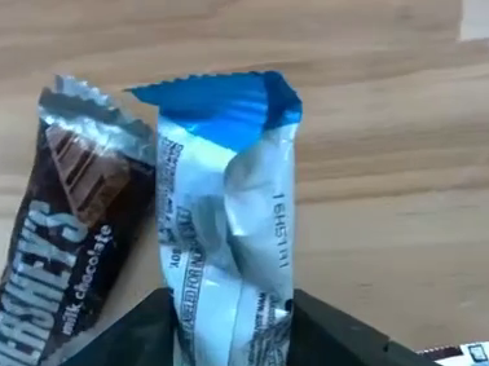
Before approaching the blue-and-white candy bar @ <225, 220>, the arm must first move 0.004 m left and 0.029 m up.
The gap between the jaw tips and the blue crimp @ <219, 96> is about 0.054 m.
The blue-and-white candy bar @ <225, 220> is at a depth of 0.084 m.
